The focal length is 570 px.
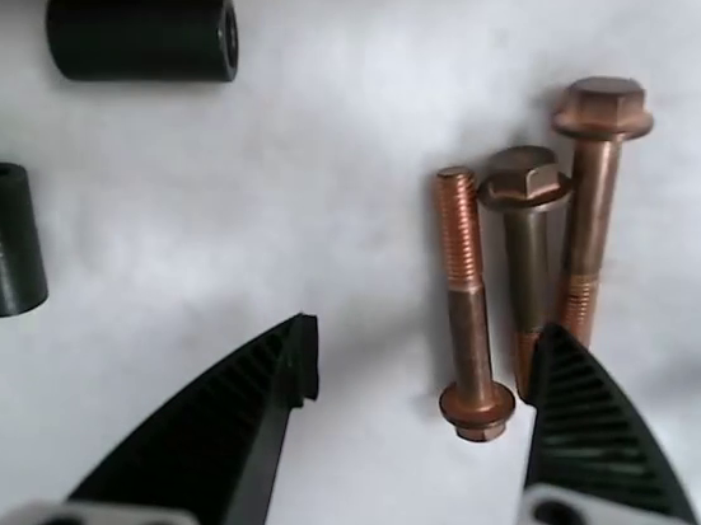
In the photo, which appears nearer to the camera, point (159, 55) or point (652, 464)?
point (652, 464)

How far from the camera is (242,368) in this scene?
0.11 meters

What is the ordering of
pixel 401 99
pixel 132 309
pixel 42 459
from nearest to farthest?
pixel 401 99
pixel 132 309
pixel 42 459

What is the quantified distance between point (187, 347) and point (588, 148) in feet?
0.38

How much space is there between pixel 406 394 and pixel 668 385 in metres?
0.08

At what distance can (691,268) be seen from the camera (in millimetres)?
155

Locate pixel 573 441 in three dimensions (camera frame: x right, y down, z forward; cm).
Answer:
(3.5, 2.8, 9.2)

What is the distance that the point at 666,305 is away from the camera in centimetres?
15.9

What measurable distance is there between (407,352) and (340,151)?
0.06 m

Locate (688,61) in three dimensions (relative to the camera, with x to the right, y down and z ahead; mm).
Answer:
(78, -47, 133)

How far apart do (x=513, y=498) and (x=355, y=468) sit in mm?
52

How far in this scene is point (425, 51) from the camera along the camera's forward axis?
5.19 inches

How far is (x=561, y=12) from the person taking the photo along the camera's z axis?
12.9cm

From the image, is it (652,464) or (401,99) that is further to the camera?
(401,99)

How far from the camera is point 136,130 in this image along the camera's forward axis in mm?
138

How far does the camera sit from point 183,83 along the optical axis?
0.13 m

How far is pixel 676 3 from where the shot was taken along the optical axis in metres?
0.13

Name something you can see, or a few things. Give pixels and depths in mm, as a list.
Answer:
- bolts (526,253): 140 mm
